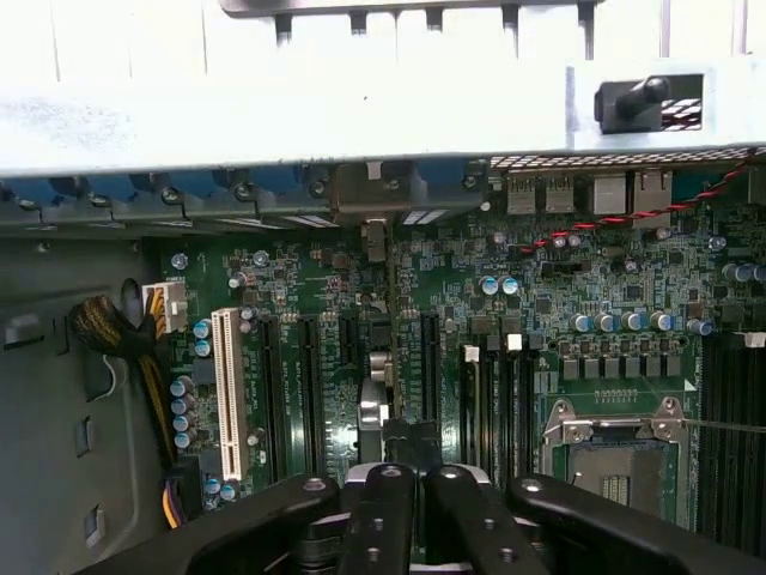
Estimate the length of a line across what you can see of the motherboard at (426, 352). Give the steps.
Actual size ≈ 27.2 cm
Endpoints: (171, 343), (701, 363)
Apparent size = sqrt((701 - 171)^2 + (363 - 343)^2) = 530 px
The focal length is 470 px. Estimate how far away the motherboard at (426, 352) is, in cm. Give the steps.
Depth = focal length * actual size / apparent size = 470 * 27.2 / 530 = 24.1 cm
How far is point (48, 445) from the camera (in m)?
0.167
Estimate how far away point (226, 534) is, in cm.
8.4
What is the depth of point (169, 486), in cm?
22.6
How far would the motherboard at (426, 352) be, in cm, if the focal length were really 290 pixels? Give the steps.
Depth = focal length * actual size / apparent size = 290 * 27.2 / 530 = 14.9 cm
